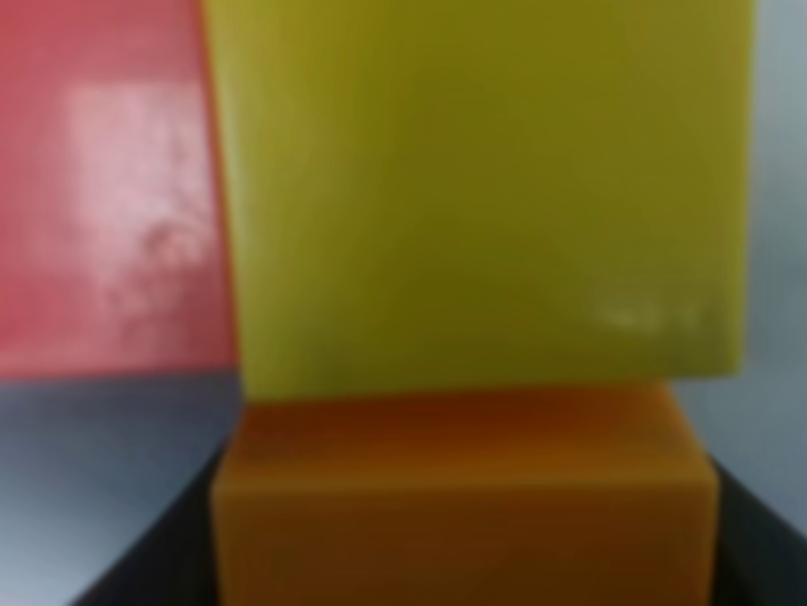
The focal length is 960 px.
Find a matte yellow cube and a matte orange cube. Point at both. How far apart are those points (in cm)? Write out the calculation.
Matte yellow cube: at (480, 48), depth ≈ 7.5 cm
Matte orange cube: at (527, 498), depth ≈ 8.4 cm
Gap across the image ≈ 3.8 cm
Depth gap = 8.4 - 7.5 = 0.9 cm
Total distance = √(gap across the image² + depth gap²) = √(3.8² + 0.9²) = 3.9 cm
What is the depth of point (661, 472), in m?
0.08
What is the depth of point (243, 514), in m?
0.08
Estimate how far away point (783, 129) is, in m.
0.10
